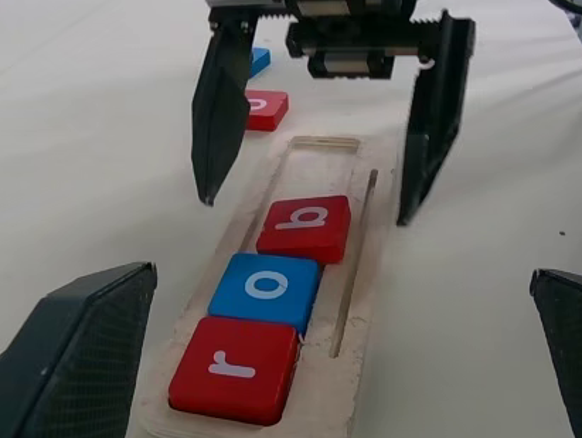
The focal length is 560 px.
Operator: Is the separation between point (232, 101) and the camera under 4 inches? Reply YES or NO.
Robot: NO
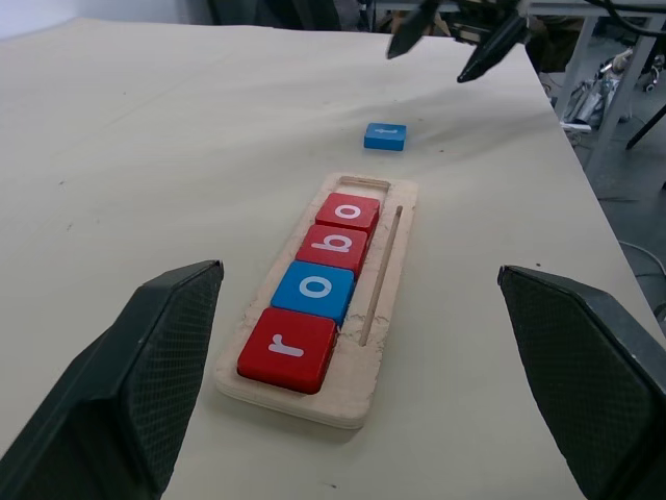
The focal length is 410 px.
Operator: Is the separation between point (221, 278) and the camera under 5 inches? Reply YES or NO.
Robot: YES
